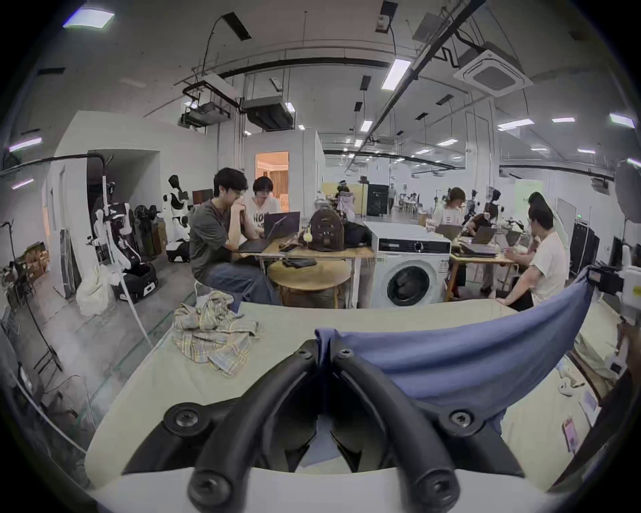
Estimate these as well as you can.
**Question:** Are the camera and point column 363, row 145 separated by more than 1400cm? True or false?
**Answer:** False.

**Question:** Could you estimate how far point column 193, row 317 is from the camera?
**Answer:** About 62cm.

**Question:** What's the 3D distance point column 183, row 275 to point column 394, row 278?
**Answer:** About 290cm.

**Question:** Tell me the distance from the camera to point column 191, row 198.
**Answer:** About 401cm.

**Question:** Point column 394, row 278 farther than point column 229, row 302 by?
**Answer:** About 54cm.

